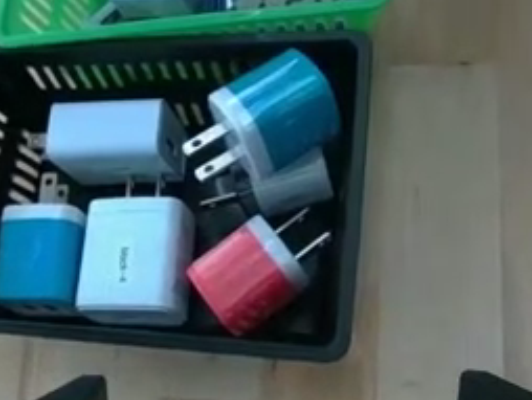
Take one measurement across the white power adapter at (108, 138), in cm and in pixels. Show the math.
Physical span: about 3.2 cm
Edge pixels: (106, 100), (111, 182)
Span in the image = sqrt((111 - 106)^2 + (182 - 100)^2) = 82 px
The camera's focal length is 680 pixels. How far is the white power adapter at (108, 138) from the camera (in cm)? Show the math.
Distance = focal length * physical span / span in the image = 680 * 3.2 / 82 = 26.5 cm
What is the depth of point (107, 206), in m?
0.258
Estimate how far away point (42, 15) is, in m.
0.285
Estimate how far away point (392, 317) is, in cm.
25.3
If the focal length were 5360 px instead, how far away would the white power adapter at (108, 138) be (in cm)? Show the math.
Distance = focal length * physical span / span in the image = 5360 * 3.2 / 82 = 209.2 cm
